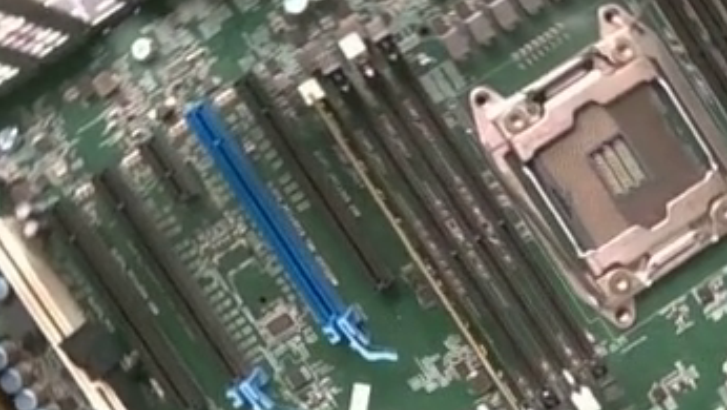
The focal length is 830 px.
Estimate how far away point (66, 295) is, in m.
0.30
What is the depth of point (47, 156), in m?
0.30
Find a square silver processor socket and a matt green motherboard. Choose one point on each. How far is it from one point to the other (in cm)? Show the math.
Square silver processor socket: at (612, 154), depth ≈ 30.5 cm
Matt green motherboard: at (496, 133), depth ≈ 30.3 cm
Difference in the image plane ≈ 4.3 cm
Depth difference = 30.5 - 30.3 = 0.2 cm
Total distance = √(difference in the image plane² + depth difference²) = √(4.3² + 0.2²) = 4.3 cm
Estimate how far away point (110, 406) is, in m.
0.29
